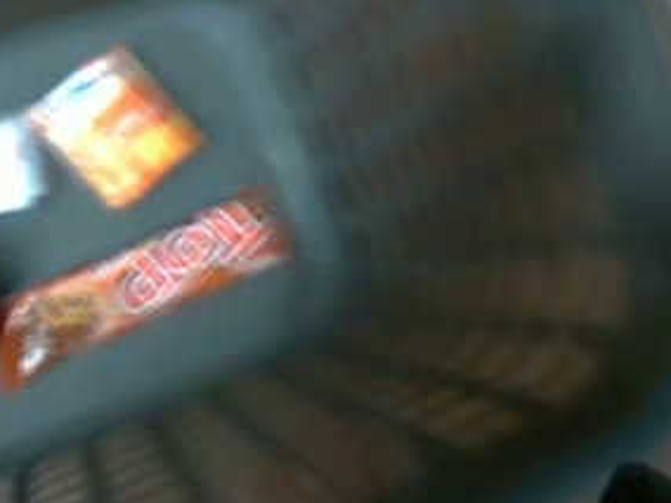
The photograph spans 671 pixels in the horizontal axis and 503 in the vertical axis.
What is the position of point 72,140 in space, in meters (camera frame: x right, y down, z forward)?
(-0.150, -0.063, 0.419)

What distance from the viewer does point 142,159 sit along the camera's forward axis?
429mm

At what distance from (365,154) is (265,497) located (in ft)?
0.655

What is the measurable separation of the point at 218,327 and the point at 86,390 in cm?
8.3

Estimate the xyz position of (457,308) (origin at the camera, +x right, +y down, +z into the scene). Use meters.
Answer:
(0.054, 0.025, 0.360)

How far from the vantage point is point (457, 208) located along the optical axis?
343 mm

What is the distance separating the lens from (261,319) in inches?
17.87

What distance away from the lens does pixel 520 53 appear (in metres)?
0.280

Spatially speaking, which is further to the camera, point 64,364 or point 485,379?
point 64,364

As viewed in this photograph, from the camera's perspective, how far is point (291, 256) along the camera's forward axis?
0.464m

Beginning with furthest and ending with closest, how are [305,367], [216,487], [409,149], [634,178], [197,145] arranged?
1. [197,145]
2. [305,367]
3. [409,149]
4. [216,487]
5. [634,178]

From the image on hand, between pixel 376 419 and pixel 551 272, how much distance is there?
0.088 metres

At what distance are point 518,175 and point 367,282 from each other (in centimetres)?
16.3

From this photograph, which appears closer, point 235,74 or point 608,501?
point 608,501

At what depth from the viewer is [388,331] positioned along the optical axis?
404 mm

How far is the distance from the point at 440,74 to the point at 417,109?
0.029m

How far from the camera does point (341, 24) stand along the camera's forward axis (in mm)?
381

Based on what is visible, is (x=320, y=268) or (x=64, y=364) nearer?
(x=64, y=364)

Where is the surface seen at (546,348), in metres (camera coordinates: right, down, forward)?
(0.078, 0.036, 0.302)

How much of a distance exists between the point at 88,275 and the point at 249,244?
0.095 metres

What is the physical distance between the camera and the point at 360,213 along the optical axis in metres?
0.437

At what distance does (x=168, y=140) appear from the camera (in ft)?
1.428

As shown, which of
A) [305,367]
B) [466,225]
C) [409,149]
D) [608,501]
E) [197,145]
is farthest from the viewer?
[197,145]
